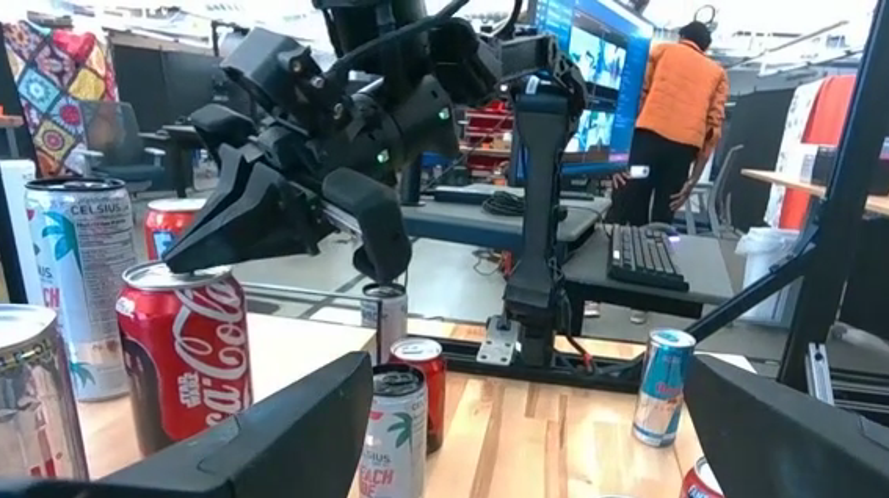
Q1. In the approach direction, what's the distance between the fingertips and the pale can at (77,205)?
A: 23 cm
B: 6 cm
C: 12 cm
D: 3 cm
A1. A

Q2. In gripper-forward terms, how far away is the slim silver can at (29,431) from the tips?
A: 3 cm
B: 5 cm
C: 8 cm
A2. B

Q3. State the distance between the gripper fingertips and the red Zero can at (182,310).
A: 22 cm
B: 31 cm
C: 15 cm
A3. A

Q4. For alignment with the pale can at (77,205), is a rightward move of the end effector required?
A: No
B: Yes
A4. A

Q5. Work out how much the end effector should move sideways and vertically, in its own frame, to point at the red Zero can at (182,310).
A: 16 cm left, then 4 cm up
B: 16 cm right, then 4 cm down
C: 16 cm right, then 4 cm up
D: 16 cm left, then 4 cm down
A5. D

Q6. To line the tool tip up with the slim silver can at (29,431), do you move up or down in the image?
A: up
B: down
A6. B

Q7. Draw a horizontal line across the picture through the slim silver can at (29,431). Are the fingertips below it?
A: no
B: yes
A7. A

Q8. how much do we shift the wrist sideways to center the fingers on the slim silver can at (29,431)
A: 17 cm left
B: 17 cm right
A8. A

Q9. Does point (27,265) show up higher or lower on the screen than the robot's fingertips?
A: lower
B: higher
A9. B

